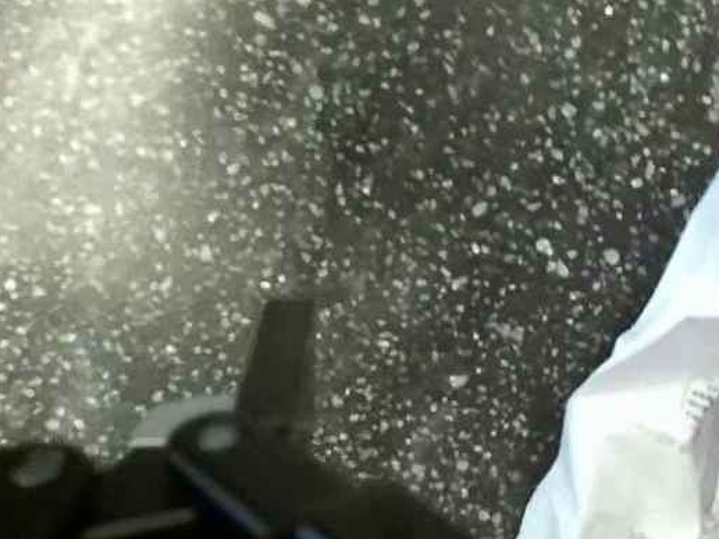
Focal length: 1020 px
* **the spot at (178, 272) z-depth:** 24.0 centimetres
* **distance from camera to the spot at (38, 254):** 23.8 centimetres
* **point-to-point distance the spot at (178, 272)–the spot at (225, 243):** 1.3 centimetres
